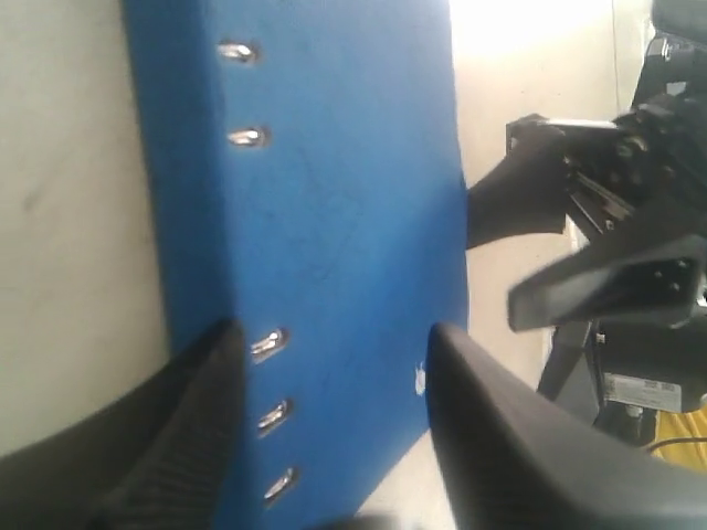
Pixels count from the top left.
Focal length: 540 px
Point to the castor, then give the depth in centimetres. I can't answer that: there isn't a castor in the photo.
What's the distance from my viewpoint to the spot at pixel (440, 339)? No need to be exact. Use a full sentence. Measured from the camera, the spot at pixel (440, 339) is 12 centimeters away.
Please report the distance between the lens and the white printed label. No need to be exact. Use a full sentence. The distance from the camera to the white printed label is 49 centimeters.
